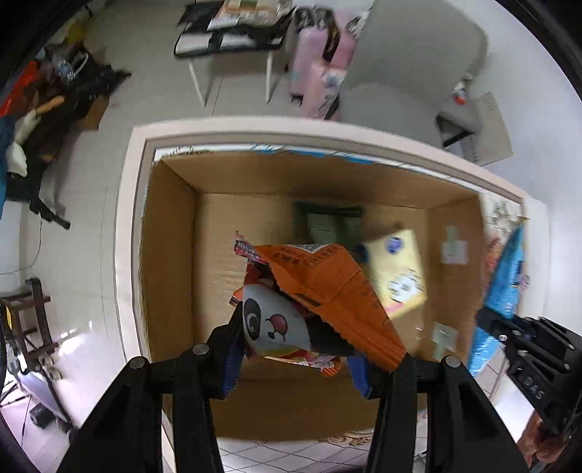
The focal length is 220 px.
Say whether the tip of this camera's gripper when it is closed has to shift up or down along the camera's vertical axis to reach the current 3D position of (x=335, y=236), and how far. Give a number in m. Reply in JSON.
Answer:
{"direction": "up", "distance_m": 0.046}

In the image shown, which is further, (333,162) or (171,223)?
(171,223)

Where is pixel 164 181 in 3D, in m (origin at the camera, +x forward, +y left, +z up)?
(0.161, 0.109, 0.057)

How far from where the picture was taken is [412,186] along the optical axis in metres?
0.20

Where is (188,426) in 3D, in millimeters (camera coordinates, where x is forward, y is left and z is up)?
(39, 27, -46)

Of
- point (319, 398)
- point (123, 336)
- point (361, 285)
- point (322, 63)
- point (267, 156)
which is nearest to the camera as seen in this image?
point (361, 285)

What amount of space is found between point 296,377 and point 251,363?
0.202 ft

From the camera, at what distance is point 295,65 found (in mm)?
684

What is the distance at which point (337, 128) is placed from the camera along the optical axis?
27.1cm

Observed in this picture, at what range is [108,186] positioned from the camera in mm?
873

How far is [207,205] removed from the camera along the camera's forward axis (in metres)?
0.25

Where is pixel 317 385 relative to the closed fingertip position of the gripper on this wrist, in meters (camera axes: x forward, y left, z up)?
(0.115, -0.031, -0.140)

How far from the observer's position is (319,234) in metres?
0.23

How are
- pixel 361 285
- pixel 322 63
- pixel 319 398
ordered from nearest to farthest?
pixel 361 285 → pixel 319 398 → pixel 322 63

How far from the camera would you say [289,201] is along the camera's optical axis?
259 mm

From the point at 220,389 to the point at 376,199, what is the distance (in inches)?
9.98

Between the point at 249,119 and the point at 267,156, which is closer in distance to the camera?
the point at 267,156

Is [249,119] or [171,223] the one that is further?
[249,119]

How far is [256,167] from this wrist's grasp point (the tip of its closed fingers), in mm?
115

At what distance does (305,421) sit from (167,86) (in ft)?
5.04

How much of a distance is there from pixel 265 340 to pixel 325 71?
888 mm

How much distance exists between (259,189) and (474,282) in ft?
0.89

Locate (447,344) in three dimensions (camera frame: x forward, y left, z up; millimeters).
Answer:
(223, -204, -127)

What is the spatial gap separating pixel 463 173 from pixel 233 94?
44.29 inches

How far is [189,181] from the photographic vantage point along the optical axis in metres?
0.20

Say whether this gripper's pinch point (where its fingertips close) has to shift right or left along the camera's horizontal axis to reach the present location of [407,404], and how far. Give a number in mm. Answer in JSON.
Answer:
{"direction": "right", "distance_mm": 33}

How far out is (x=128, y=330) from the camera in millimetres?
242
